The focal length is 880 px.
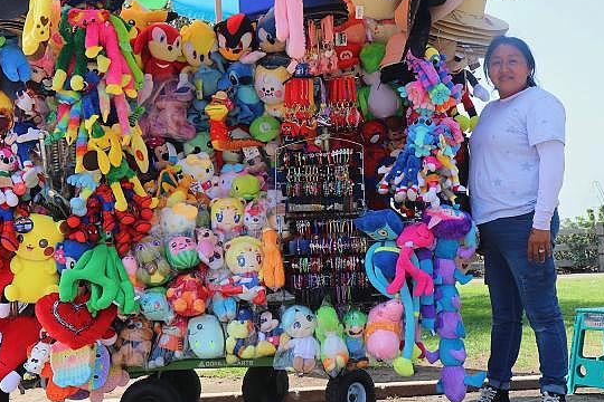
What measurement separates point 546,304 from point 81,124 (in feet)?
9.17

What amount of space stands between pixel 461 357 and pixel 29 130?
2.81 m

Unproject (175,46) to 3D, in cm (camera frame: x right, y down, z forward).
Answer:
(-81, -98, 556)

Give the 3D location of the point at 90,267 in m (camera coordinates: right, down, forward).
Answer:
(-1.17, 0.37, 4.86)

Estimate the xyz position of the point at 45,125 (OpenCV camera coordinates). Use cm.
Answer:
(-153, -45, 522)

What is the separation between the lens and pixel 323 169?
5563 mm

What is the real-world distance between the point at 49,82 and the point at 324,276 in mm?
2010

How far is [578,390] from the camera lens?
613 cm

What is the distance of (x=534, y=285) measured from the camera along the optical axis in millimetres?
4941

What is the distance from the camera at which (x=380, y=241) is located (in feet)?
16.9

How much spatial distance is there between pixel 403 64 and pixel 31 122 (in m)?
2.28

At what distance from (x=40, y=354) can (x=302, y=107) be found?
2159 millimetres

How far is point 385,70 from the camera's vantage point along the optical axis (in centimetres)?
557

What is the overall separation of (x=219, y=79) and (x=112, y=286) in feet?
5.28

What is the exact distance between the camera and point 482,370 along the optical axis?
23.4 feet

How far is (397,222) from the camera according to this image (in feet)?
16.7

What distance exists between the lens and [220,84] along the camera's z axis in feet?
18.8

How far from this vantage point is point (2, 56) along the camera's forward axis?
5011mm
